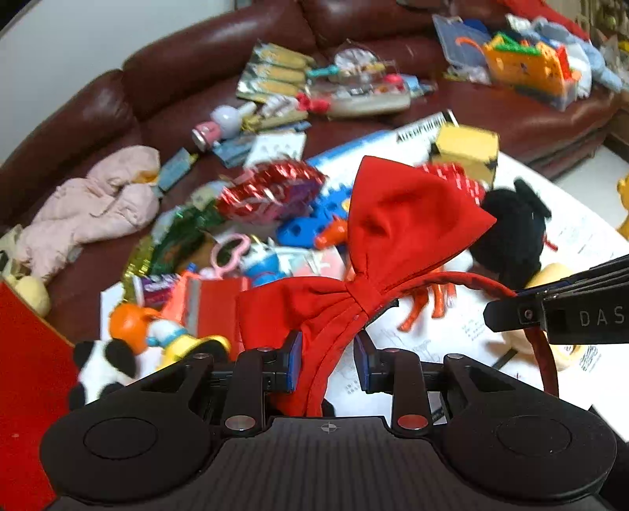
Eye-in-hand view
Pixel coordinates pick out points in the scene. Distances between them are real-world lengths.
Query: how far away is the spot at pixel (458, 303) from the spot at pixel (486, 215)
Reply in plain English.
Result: In the real scene, the spot at pixel (486, 215) and the spot at pixel (458, 303) are separated by 0.176 m, point to point.
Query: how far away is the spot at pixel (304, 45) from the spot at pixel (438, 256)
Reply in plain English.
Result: In the real scene, the spot at pixel (438, 256) and the spot at pixel (304, 45) are separated by 1.074 m, point to point.
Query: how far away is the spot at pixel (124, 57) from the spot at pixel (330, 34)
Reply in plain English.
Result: In the real scene, the spot at pixel (330, 34) and the spot at pixel (124, 57) are separated by 0.816 m, point to point.
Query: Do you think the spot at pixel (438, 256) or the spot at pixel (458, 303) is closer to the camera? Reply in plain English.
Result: Comparing how far the spot at pixel (438, 256) and the spot at pixel (458, 303) are from the camera, the nearer is the spot at pixel (438, 256).
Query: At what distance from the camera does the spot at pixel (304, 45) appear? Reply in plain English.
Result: The distance between the lens and the spot at pixel (304, 45) is 0.849 m.
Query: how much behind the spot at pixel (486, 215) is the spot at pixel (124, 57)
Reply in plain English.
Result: Behind the spot at pixel (486, 215), at a greater camera distance, sits the spot at pixel (124, 57), by 0.570 m.
